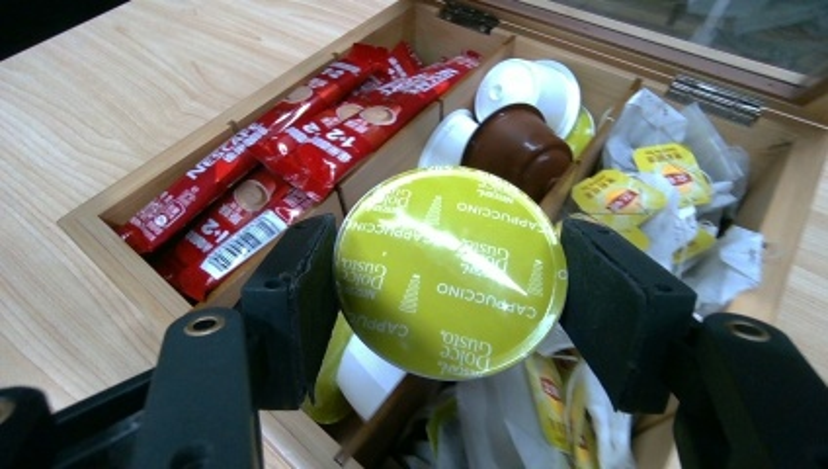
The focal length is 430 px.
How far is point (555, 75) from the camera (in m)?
0.212
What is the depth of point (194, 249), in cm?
18.6
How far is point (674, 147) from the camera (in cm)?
19.6
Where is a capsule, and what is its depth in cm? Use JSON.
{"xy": [450, 270], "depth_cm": 8.4}
